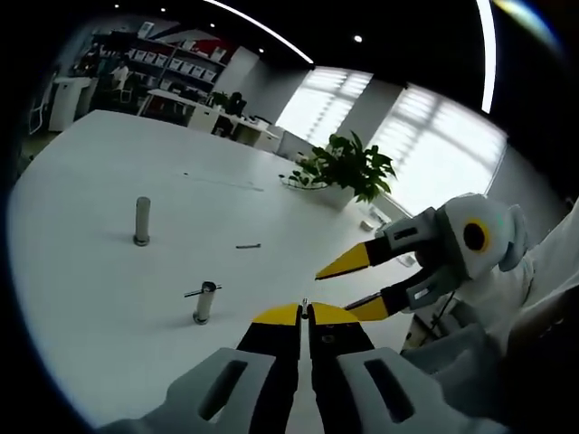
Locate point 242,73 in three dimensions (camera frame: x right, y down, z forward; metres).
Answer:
(-1.635, -4.027, 3.915)

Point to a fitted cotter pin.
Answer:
[192, 293]

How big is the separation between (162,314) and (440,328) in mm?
1798

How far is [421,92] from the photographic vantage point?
6.502 ft

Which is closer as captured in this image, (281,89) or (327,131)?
(327,131)

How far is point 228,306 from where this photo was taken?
0.21 metres

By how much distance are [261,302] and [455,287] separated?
235mm

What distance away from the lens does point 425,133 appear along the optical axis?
2.00 metres

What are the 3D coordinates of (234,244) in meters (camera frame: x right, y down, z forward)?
(-0.115, 0.041, 0.314)

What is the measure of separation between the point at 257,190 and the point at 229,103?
3.16m

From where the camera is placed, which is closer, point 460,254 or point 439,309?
point 460,254

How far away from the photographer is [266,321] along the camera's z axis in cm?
8.6

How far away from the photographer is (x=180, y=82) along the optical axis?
10.108ft

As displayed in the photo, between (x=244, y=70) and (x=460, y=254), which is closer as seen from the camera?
(x=460, y=254)

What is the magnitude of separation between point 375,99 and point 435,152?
128.7cm

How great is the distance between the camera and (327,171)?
0.84 meters

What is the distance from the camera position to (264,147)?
10.371ft

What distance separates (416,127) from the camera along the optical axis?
208.1 centimetres
